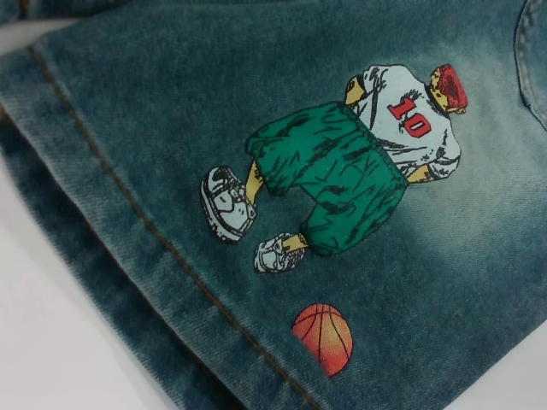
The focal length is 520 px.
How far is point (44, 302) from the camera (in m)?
0.16
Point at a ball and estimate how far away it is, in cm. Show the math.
Pixel: (321, 338)
Edges: (305, 309), (348, 361)
Apparent span = √((348 − 305)² + (361 − 309)²) = 67 px
True span ≈ 2.7 cm
Depth = focal length × true span / apparent span = 520 × 2.7 / 67 = 21.0 cm
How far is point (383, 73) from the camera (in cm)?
23.8
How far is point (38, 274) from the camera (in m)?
0.16
